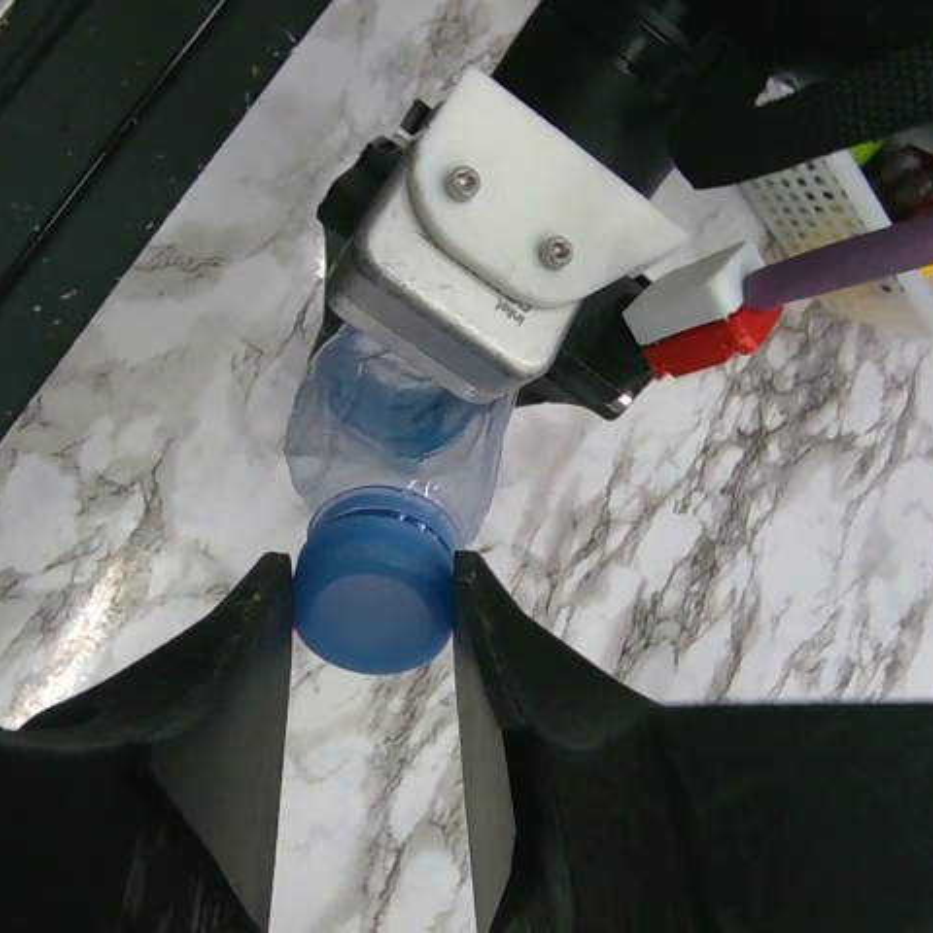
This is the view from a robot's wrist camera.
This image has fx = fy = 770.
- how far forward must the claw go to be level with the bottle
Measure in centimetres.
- Around 4.1 cm to go.
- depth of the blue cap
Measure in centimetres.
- It's 14.1 cm away.
